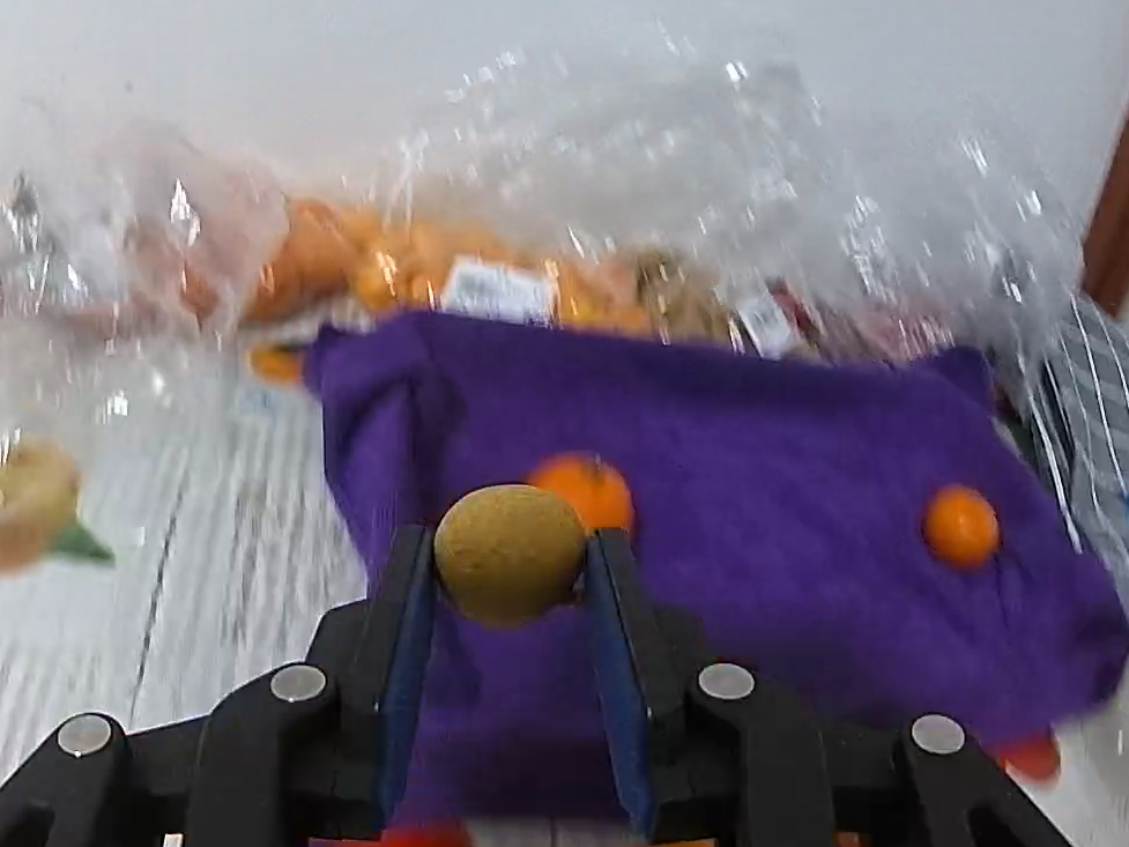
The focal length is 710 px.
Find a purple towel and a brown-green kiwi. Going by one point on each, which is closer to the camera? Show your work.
Purple towel: pixel (749, 467), depth ≈ 32.9 cm
Brown-green kiwi: pixel (510, 552), depth ≈ 11.4 cm
Depths: 11.4 < 32.9
Closer to the camera: brown-green kiwi
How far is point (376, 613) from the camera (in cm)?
9.2
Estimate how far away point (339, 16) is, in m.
0.387
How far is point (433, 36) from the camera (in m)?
0.403
